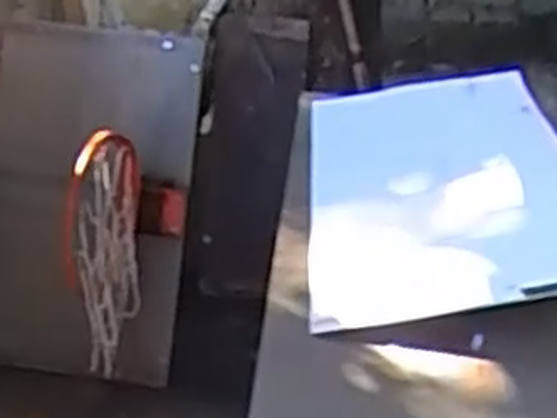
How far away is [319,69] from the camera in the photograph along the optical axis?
257.3 centimetres

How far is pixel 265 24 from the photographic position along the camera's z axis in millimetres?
2409

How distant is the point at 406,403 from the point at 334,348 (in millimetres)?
100

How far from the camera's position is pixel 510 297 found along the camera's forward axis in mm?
1090

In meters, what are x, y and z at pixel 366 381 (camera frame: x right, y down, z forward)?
(0.085, 0.166, 1.030)

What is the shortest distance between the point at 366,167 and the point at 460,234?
48.8cm

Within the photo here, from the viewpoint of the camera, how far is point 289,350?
42.16 inches

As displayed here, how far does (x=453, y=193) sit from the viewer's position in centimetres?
131.0

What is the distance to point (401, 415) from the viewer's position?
3.282ft

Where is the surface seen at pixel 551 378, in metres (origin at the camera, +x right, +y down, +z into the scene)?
(0.283, 0.176, 1.105)

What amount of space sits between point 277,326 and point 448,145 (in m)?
0.662

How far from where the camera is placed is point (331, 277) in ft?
3.869

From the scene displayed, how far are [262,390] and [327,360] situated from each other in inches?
3.26

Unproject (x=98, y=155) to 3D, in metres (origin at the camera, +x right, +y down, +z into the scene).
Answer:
(-0.352, -0.105, 2.132)

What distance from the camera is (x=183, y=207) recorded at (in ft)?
7.831

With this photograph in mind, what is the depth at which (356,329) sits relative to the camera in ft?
3.621

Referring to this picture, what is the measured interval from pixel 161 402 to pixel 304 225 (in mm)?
991
